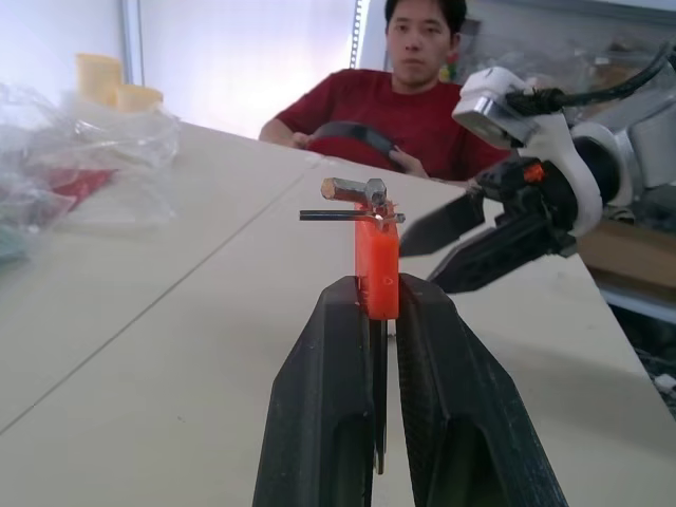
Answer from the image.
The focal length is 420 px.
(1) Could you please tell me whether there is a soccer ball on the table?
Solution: No, there isn't one.
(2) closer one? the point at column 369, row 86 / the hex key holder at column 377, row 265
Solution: The hex key holder at column 377, row 265
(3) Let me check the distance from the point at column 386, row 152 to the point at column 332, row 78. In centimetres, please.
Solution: 37.6 cm
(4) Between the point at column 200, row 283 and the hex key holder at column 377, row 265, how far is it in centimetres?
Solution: 28.6 cm
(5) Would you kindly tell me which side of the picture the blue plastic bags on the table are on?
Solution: The left, but the bags are clear, not blue.
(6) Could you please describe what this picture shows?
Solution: A black robot gripper holds an orange piece with metal hex keys over a pale table, with another robot arm on the right, plastic bags on the left and a person seated behind the table.
